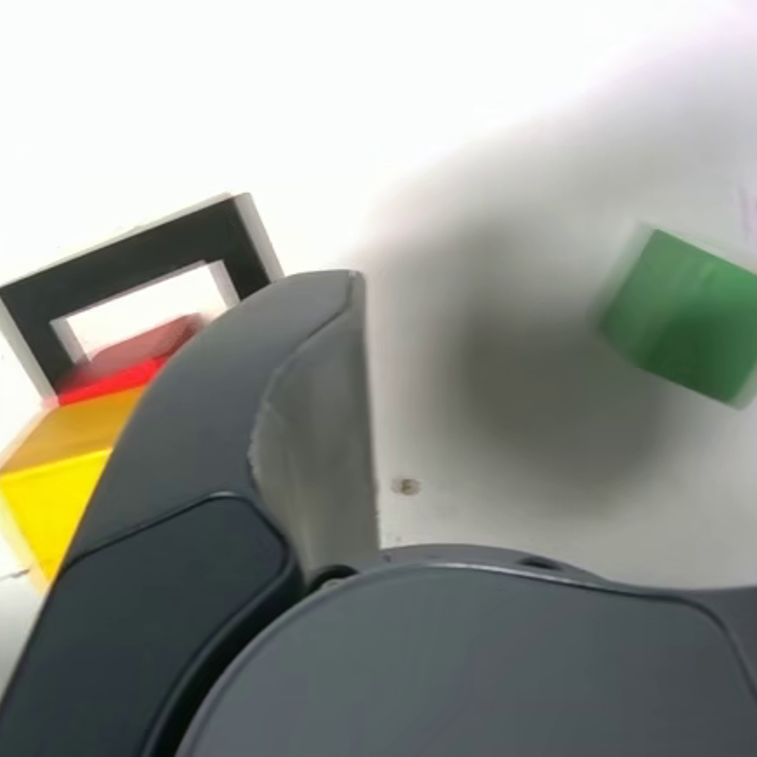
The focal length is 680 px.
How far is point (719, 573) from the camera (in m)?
0.288
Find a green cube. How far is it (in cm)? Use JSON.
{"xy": [693, 318], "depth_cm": 20.5}
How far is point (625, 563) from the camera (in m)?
0.285
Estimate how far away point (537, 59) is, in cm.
21.4
